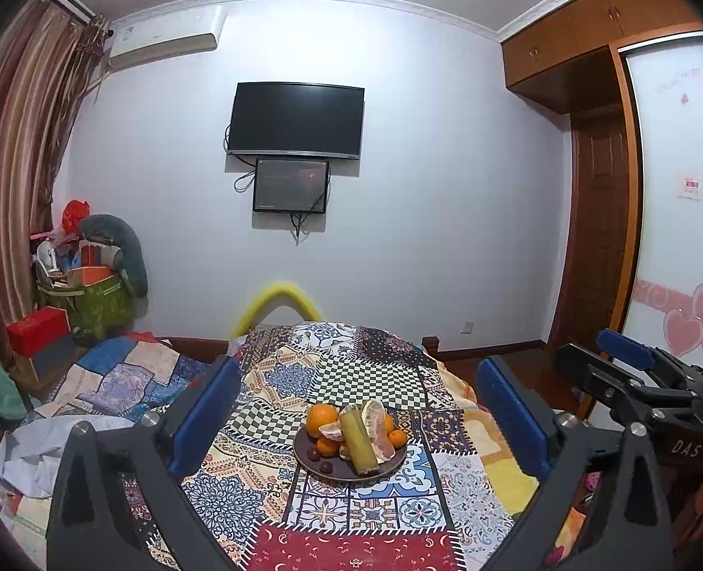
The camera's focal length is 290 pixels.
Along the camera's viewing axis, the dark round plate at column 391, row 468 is 0.39 m out.
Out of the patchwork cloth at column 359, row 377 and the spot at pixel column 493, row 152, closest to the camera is the patchwork cloth at column 359, row 377.
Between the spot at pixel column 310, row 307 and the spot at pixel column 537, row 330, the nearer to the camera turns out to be the spot at pixel column 310, row 307.
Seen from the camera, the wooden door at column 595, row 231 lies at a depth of 1.54 m.
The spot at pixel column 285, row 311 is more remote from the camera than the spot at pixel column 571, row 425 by 1.60 m.
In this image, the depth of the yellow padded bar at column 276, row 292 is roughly 1.61 m.
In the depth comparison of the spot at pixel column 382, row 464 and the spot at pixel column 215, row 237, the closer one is the spot at pixel column 382, row 464.
